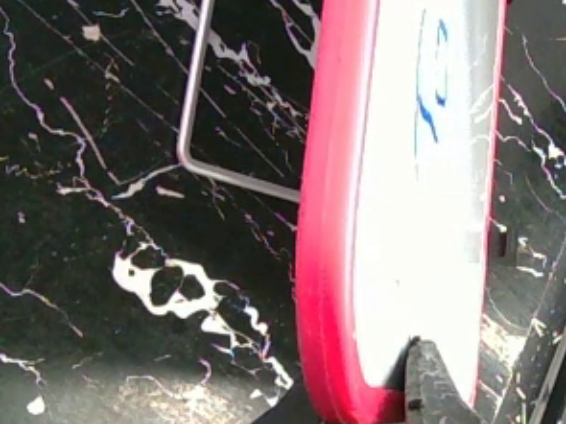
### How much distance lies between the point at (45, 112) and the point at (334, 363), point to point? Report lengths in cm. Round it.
Straight line: 22 cm.

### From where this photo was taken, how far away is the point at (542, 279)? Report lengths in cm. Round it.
Roughly 40 cm.

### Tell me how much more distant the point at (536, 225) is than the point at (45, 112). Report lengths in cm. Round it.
The gap is 12 cm.

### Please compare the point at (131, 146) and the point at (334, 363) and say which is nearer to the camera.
The nearer one is the point at (334, 363).

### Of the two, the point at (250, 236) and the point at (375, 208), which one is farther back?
Farther: the point at (250, 236)

